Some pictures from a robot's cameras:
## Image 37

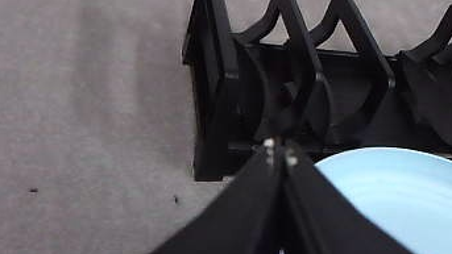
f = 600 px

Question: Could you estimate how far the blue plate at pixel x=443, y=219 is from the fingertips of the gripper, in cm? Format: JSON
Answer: {"result_cm": 28.0}

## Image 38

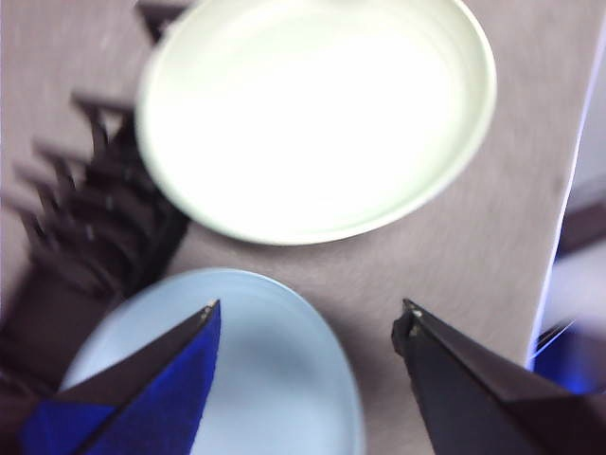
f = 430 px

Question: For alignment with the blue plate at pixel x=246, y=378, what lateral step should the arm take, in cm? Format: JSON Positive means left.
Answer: {"left_cm": 4.4}

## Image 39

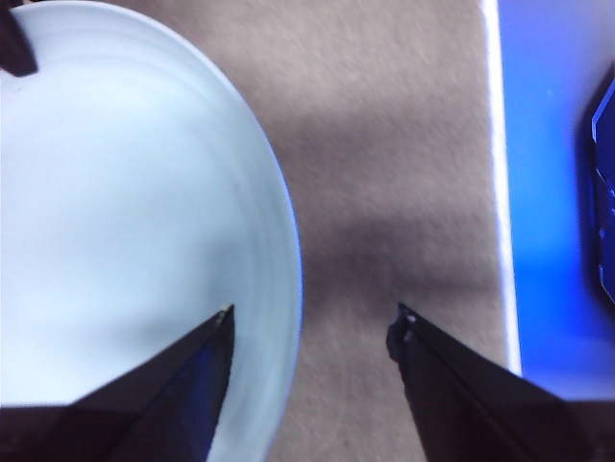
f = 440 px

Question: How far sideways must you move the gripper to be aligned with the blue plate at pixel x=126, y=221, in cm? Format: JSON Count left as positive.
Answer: {"left_cm": 8.5}

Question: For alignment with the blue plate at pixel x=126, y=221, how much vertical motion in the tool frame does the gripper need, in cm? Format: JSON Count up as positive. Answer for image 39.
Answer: {"up_cm": 0.7}

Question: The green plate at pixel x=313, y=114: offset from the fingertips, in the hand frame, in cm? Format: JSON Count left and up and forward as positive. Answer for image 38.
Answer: {"left_cm": -0.2, "up_cm": 3.9, "forward_cm": 21.4}

